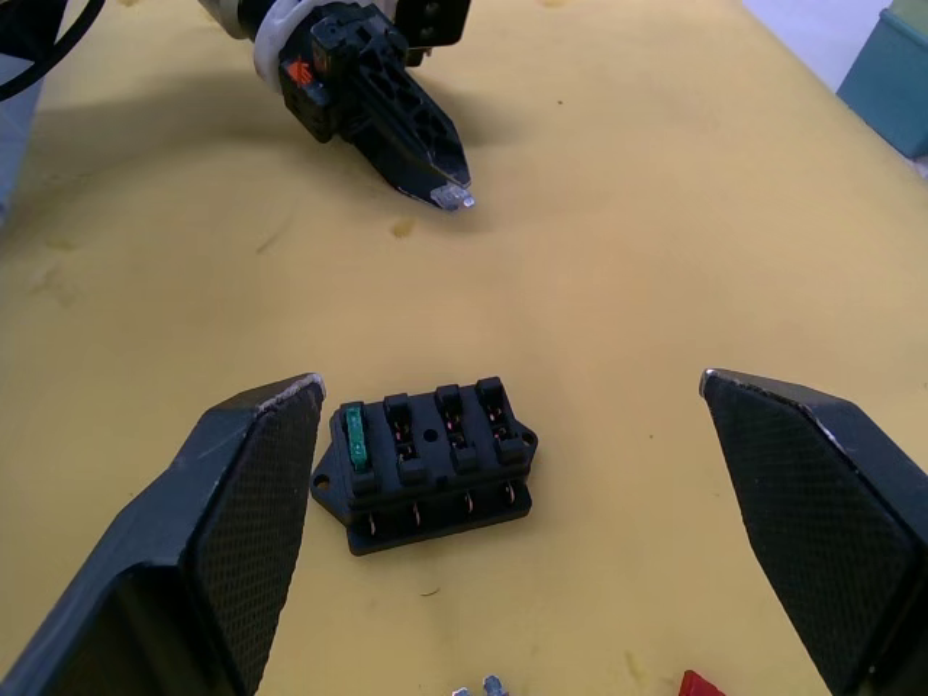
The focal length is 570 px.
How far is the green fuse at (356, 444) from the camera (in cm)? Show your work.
True span ≈ 2.1 cm
Edge pixels: (351, 407), (361, 471)
Span in the image = √((361 - 351)² + (471 - 407)²) = 65 px
Distance = focal length × true span / span in the image = 570 × 2.1 / 65 = 18.4 cm
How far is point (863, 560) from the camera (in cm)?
6.4
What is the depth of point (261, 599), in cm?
7.3
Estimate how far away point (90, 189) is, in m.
0.272
